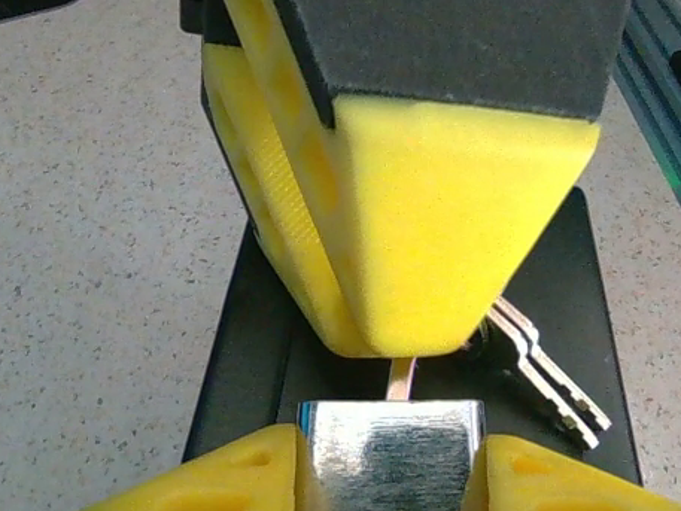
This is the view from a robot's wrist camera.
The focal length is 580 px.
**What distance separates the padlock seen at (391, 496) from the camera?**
It's about 83 millimeters away.

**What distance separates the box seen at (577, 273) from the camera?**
It's about 124 millimeters away.

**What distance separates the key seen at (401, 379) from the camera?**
It's about 95 millimeters away.

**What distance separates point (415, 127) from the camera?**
It's about 64 millimeters away.

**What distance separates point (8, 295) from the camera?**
It's about 341 millimeters away.

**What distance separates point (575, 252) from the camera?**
It's about 127 millimeters away.

